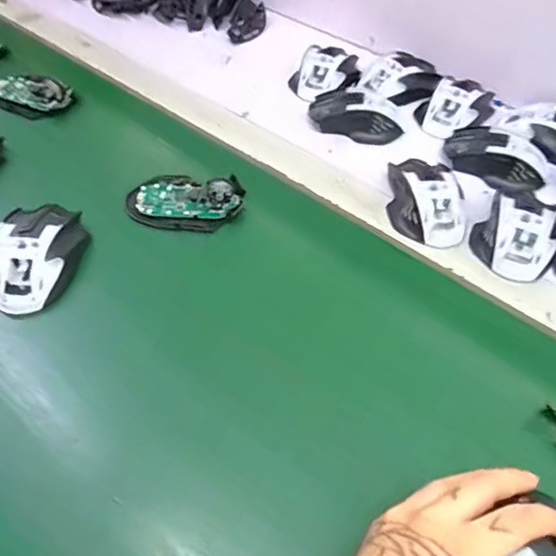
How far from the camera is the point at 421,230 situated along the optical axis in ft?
1.561

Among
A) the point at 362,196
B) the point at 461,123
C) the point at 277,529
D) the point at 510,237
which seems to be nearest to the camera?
the point at 510,237

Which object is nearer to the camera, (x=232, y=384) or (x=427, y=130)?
(x=427, y=130)

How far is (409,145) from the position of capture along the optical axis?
1.913 ft

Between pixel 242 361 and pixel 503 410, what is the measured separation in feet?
1.124

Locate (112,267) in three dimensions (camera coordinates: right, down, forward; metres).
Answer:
(-0.192, -0.012, 0.588)

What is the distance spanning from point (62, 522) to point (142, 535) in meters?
0.095

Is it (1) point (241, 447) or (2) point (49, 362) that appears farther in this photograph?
(1) point (241, 447)

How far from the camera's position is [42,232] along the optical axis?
0.443 metres

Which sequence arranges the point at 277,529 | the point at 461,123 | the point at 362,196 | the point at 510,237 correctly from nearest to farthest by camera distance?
the point at 510,237
the point at 362,196
the point at 461,123
the point at 277,529

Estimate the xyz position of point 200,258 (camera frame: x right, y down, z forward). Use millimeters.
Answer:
(-99, -25, 653)

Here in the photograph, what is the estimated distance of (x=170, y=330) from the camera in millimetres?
649

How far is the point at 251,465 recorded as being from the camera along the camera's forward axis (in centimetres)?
67.8

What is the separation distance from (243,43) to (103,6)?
0.240m

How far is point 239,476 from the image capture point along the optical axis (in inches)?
26.43

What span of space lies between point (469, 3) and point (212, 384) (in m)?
0.620

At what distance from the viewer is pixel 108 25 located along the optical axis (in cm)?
75.8

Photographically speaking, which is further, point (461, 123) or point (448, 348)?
point (448, 348)

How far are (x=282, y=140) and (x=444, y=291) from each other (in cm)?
31.0

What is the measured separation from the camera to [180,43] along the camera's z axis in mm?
729

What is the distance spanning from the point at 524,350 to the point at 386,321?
0.178 m

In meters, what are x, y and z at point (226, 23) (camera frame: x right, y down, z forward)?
(-0.077, -0.379, 0.756)

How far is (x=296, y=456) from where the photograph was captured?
690 millimetres
